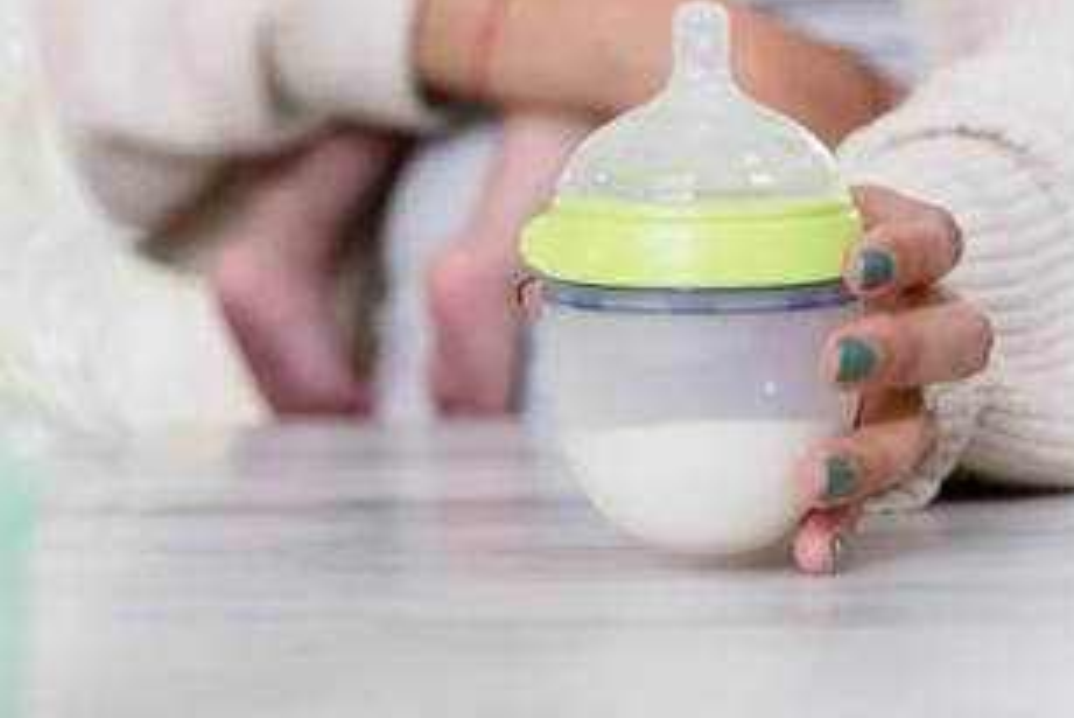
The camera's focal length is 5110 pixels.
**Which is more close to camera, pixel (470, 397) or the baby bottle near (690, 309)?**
the baby bottle near (690, 309)

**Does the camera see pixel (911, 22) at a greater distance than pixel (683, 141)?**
yes

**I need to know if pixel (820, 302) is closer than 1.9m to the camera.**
yes

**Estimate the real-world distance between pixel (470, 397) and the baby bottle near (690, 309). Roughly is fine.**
0.40m

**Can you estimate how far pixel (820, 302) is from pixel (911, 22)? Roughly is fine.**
0.36m

